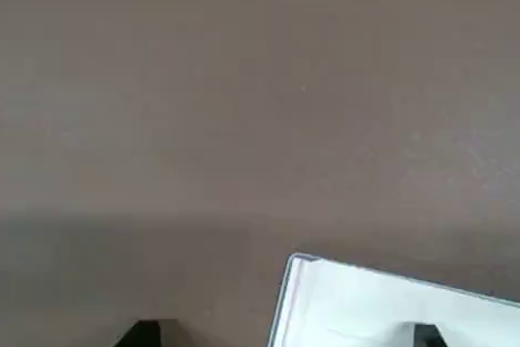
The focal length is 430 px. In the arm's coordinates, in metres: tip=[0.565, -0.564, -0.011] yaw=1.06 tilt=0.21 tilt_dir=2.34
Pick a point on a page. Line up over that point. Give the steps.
Page: at (355, 337)
Where the gripper would land: (289, 328)
Offset right in the picture ≈ 0.021 m
Offset up in the picture ≈ 0.001 m
Picture right, in the arm's axes = (cos(yaw), sin(yaw)) = (cos(1.06), sin(1.06)) = (0.489, 0.872)
Picture up, in the arm's axes = (-sin(yaw), cos(yaw)) = (-0.872, 0.489)
Move = offset right × picture right + offset up × picture up = 0.021 × (0.489, 0.872) + 0.001 × (-0.872, 0.489) = (0.009, 0.019) m
Target = tip + move = (0.565, -0.564) + (0.009, 0.019) = (0.574, -0.545) m
Length of the move = √(0.009² + 0.019²) = 0.021 m
Lined up before the move (within 0.02 m)? 0.021 ≥ 0.02, so no
